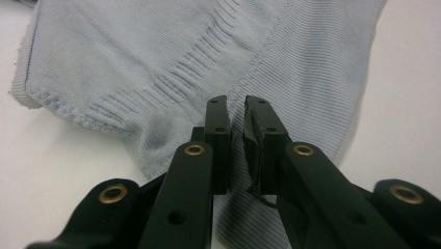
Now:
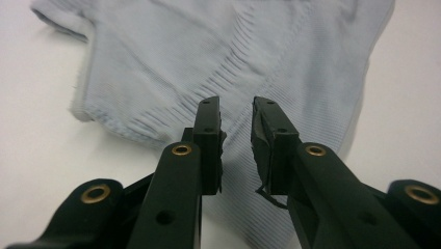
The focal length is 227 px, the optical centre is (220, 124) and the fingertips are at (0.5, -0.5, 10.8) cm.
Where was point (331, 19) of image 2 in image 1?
out of view
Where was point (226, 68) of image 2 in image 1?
[208, 42]
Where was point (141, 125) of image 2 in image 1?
[104, 111]
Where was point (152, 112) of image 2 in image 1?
[116, 96]
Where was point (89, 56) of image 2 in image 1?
[34, 24]
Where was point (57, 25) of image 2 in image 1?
out of view
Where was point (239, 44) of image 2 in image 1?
[223, 12]
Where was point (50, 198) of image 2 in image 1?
out of view
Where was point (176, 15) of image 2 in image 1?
out of view
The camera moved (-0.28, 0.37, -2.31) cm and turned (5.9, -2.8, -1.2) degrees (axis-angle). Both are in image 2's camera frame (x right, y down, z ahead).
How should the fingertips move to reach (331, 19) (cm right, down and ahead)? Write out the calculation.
Same point in image 1: out of view, so can't triangulate
Estimated depth ≈ 18.6 cm
Right of the camera ≈ 9.2 cm
Down from the camera ≈ -8.8 cm
Offset = (right, down, depth) - fingertips = (9.2, -8.8, 18.6) - (0.5, -0.5, 10.8) = (8.7, -8.3, 7.8) cm
Between the fingers? no
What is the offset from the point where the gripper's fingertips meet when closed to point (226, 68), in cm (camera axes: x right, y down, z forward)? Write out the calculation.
Same point in image 1: (208, 42)
Lens distortion: small
Corrected for the turn = (208, 42) rotated by (-5.9, 2.8, 1.2) degrees = (221, 68)
Shift in x = 221 - 226 = -5 px, too small to triangulate
Estimated depth ≈ 15.8 cm
Right of the camera = (x - centre x) · depth / focal length = (226 - 220) · 15.8 / 227 = 0.4 cm
Down from the camera = (y - centre y) · depth / focal length = (68 - 124) · 15.8 / 227 = -3.9 cm
Offset = (right, down, depth) - fingertips = (0.4, -3.9, 15.8) - (0.5, -0.5, 10.8) = (-0.1, -3.4, 5.0) cm
Between the fingers? no
